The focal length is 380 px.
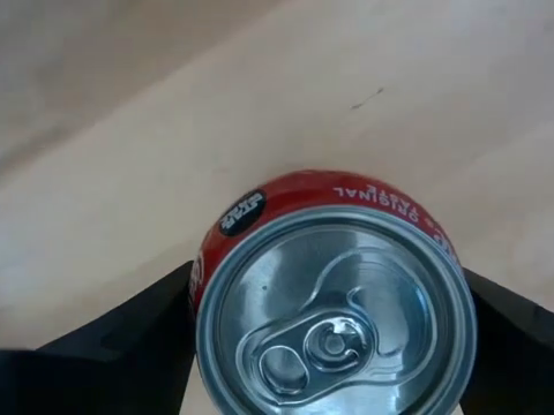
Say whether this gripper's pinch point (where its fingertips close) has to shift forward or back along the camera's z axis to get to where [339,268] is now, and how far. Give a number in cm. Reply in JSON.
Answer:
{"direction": "back", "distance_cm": 3.3}

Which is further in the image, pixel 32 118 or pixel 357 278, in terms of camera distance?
pixel 32 118

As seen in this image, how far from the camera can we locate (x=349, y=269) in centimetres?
7.7

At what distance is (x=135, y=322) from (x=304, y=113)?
186 mm

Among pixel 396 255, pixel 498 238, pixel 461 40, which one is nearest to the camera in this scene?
pixel 396 255

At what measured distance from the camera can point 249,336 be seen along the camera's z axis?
78mm

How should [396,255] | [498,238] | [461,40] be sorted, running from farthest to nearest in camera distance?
[498,238], [461,40], [396,255]

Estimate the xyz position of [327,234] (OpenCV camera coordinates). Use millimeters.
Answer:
(10, 6, 76)

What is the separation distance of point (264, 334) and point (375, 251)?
0.029 metres

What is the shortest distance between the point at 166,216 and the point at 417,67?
0.181m

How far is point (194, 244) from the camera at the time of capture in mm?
251

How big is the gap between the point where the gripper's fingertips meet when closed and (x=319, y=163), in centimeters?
13.7

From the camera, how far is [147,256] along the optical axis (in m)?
0.254

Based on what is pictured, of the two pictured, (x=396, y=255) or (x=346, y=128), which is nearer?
(x=396, y=255)

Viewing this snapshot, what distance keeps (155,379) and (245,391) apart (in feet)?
0.068

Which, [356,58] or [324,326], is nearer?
[324,326]

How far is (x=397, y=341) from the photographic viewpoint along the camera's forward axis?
0.078 meters

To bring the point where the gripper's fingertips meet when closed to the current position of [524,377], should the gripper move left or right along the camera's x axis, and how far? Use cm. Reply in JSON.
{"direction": "right", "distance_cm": 3.2}

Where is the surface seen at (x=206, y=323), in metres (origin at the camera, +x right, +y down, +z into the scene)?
(-0.015, 0.024, 0.077)

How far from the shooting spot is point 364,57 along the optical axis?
0.222 meters

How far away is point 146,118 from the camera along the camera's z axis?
235mm

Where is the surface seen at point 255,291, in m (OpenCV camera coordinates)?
(-0.004, 0.017, 0.077)

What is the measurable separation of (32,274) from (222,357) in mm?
246

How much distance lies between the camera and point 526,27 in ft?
0.706

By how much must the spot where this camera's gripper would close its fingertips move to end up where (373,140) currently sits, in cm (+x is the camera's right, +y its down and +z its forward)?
(5.1, -6.2, 12.2)

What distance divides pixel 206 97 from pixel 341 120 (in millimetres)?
84

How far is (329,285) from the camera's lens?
77mm
